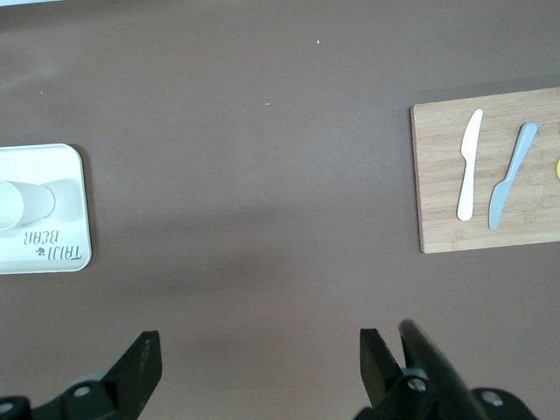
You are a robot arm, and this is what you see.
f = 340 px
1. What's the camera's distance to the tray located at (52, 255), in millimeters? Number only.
592
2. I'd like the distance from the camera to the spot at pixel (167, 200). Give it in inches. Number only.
22.6
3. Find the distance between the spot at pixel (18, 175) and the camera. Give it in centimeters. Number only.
58.1
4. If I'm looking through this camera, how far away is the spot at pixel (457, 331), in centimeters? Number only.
57.3
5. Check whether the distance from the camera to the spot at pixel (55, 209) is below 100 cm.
yes
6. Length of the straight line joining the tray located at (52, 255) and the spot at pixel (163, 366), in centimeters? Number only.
27.8
